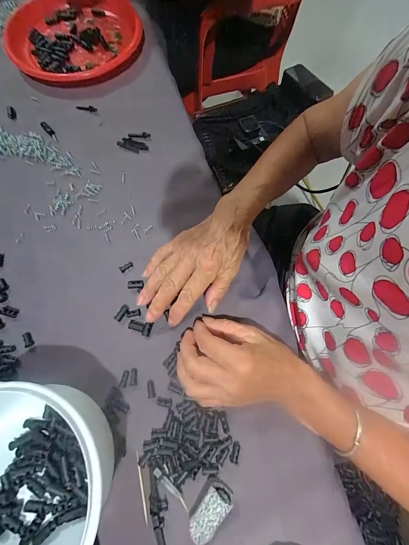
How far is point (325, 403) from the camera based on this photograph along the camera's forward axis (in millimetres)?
247

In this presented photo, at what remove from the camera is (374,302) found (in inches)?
8.75

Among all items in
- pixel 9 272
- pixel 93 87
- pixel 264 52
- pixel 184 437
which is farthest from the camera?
pixel 264 52

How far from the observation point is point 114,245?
329 mm

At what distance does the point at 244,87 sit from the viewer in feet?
2.222

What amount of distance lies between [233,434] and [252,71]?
800mm

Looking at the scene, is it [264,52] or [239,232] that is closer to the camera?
[239,232]

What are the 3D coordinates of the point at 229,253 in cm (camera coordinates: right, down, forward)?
(2.7, -2.1, 26.3)

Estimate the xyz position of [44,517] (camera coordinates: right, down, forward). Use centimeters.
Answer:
(-15.2, 23.2, 23.8)

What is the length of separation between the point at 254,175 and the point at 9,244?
0.331 metres

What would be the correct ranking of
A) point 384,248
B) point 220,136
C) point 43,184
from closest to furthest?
point 384,248 → point 43,184 → point 220,136

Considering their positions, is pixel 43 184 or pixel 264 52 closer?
pixel 43 184

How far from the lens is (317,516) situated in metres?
0.247

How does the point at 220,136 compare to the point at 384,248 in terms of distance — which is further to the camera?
the point at 220,136

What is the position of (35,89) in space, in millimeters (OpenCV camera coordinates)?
(-276, -299, 382)

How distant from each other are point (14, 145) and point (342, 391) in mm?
545

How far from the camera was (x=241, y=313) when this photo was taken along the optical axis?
29.2 centimetres

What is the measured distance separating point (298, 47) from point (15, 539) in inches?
38.67

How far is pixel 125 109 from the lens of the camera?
0.372 meters

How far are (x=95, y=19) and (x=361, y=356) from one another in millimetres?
681

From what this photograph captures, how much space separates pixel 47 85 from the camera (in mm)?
379

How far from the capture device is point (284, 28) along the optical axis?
0.588m

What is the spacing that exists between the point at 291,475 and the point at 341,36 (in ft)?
3.109
